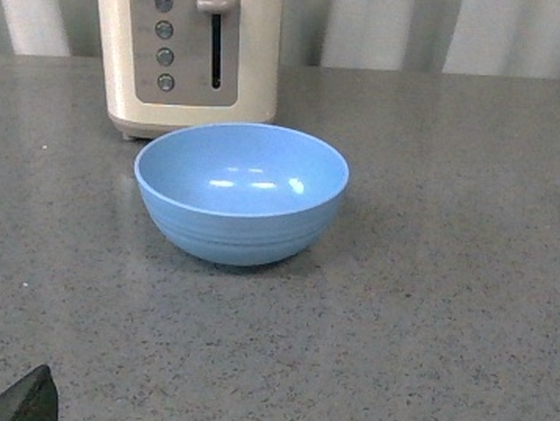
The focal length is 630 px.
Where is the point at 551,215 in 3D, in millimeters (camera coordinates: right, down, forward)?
(205, 4, 480)

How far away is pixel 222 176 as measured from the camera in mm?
455

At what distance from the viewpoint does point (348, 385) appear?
0.304 metres

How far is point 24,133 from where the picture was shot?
578 mm

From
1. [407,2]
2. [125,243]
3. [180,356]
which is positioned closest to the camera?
[180,356]

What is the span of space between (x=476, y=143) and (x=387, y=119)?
0.096 metres

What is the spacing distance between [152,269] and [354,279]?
0.126 m

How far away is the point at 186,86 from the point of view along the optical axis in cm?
51.4

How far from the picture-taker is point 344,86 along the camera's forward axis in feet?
2.464

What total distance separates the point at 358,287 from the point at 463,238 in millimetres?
104

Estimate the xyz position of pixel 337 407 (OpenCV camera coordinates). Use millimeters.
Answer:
(27, 93, 290)

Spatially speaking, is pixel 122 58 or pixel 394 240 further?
pixel 122 58

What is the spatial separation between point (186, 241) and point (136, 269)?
48 millimetres

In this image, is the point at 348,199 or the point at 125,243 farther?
the point at 348,199

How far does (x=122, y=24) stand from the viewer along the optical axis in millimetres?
493

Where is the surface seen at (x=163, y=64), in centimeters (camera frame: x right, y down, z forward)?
(-9.3, -11.5, 50.4)

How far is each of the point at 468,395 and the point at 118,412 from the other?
0.168m

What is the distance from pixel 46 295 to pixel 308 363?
0.523 feet

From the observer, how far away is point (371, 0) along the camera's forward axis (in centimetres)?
77.0

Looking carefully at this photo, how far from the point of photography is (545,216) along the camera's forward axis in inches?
18.89

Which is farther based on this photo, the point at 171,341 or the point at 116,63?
the point at 116,63

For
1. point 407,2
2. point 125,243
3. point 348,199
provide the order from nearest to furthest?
point 125,243, point 348,199, point 407,2

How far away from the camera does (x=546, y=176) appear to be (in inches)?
21.53
